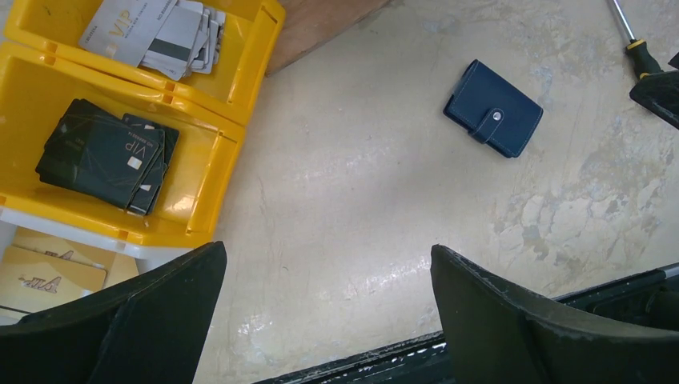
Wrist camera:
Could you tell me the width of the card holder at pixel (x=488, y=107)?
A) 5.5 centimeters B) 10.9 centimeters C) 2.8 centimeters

B

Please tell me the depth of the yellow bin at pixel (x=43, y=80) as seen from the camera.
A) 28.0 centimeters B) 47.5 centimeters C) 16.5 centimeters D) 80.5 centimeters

A

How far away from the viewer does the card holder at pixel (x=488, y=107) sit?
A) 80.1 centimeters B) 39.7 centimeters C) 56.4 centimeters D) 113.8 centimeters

B

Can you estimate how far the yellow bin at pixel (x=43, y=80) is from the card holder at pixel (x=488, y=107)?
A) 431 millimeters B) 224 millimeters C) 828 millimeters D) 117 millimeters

A

